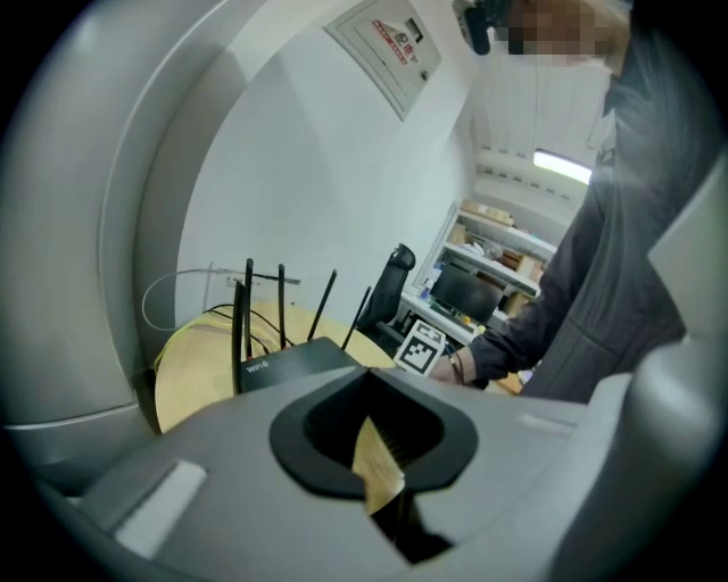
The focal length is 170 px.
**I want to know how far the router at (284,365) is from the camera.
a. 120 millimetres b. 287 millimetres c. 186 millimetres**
b

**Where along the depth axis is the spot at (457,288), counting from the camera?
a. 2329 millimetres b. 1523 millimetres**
b

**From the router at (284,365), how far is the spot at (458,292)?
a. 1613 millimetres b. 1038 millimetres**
a

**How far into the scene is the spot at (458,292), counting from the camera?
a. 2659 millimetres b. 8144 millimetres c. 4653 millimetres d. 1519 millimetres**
d

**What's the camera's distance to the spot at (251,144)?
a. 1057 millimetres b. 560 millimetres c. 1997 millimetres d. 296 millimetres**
d

